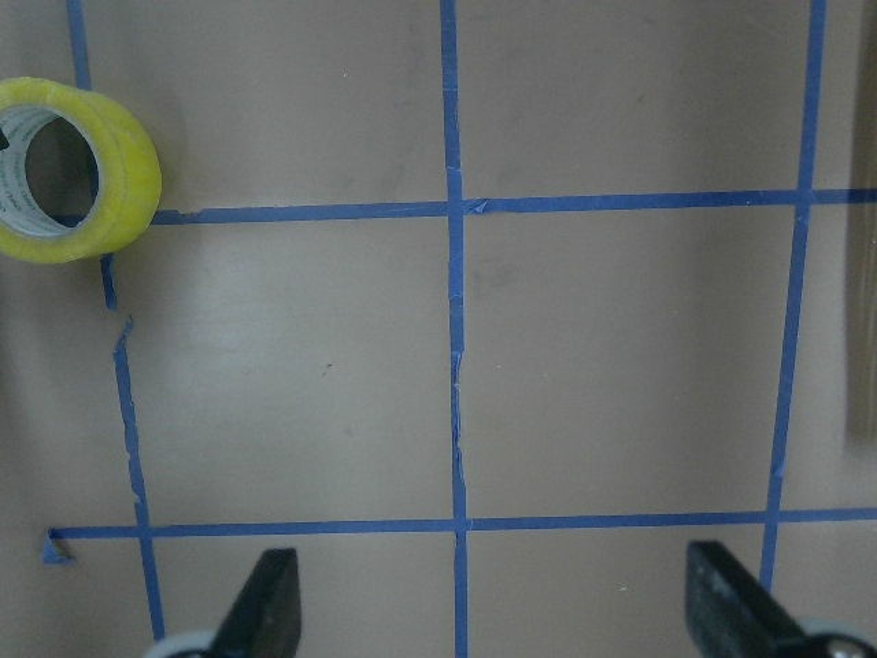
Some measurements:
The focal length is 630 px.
The end effector points straight at the tape at (32, 102) after shifting 25.7 centimetres left and 17.3 centimetres up.
The tape at (32, 102) sits 37.5 centimetres from the camera.
